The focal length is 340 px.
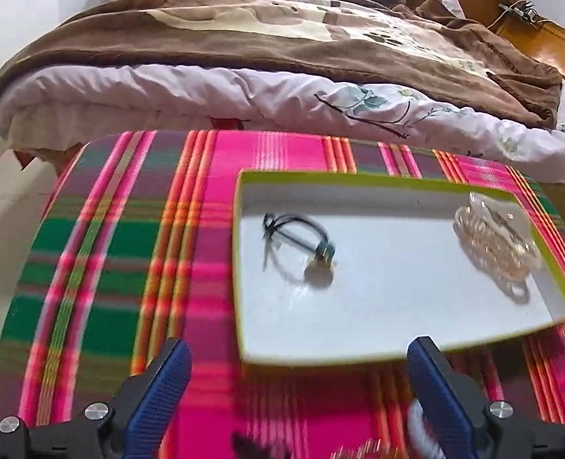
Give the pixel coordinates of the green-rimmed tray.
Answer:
[245, 262]

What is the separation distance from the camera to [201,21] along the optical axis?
0.744m

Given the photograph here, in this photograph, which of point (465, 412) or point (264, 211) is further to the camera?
point (264, 211)

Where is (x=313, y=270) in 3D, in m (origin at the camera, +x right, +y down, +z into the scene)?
(0.022, 0.029, 0.235)

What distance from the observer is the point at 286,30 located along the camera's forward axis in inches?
32.04

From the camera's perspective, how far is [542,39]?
4.078ft

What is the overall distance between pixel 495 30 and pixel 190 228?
2297 mm

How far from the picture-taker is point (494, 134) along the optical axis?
62.2cm

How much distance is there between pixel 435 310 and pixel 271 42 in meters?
0.721

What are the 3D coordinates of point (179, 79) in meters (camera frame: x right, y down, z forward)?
(-0.188, -0.271, 0.547)

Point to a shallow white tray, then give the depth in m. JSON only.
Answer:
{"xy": [392, 305], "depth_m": 0.222}

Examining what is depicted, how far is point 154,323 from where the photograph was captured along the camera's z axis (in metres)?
0.194

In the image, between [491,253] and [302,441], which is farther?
[491,253]

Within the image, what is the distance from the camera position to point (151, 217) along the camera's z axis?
25.4 cm

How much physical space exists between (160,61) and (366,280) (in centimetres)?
57.4

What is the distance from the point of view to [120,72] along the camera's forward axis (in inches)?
20.58

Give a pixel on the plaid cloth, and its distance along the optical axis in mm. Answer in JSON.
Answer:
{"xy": [107, 262], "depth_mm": 220}

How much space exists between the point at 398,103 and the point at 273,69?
251 mm

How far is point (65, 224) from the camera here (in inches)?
9.34

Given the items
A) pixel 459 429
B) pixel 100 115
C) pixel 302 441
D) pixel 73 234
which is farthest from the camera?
pixel 100 115
